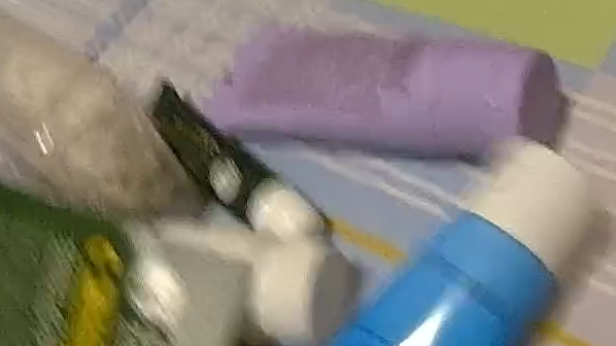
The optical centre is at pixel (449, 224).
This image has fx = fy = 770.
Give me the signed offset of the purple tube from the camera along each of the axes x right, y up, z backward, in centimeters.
(-1.6, 2.5, -20.0)
